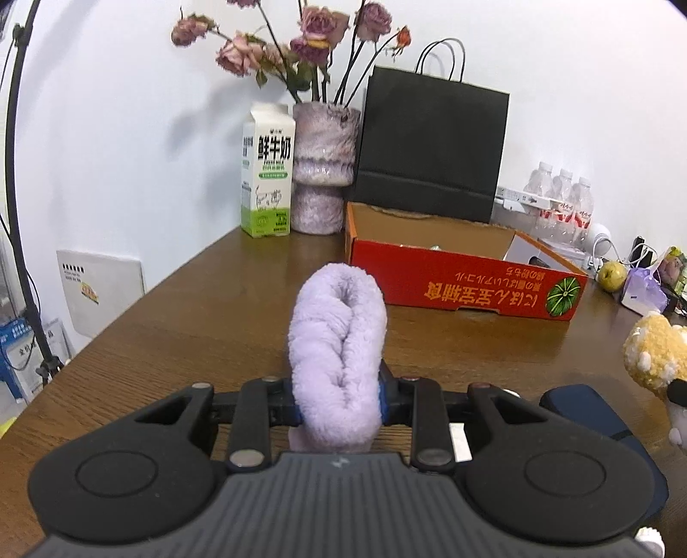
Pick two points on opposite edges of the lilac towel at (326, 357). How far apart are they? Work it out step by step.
Physical size ≈ 3.3 cm
Edges: (289, 356), (380, 359)
Size in pixels = √((380 - 289)² + (359 - 356)²) = 91 px
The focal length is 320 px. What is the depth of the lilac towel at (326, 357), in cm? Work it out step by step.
Depth = focal length × physical size / size in pixels = 320 × 3.3 / 91 = 11.6 cm
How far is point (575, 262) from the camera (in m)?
0.535
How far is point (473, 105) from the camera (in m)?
0.463
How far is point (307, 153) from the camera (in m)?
0.511
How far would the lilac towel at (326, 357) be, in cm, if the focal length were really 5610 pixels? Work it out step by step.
Depth = focal length × physical size / size in pixels = 5610 × 3.3 / 91 = 203.4 cm
